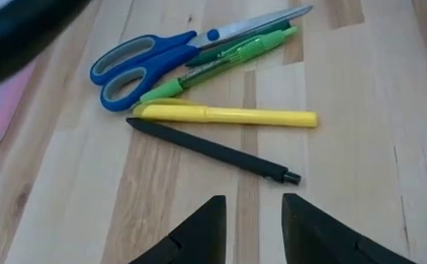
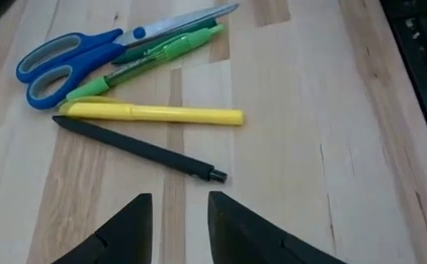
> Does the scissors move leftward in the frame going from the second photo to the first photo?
no
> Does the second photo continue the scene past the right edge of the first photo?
yes
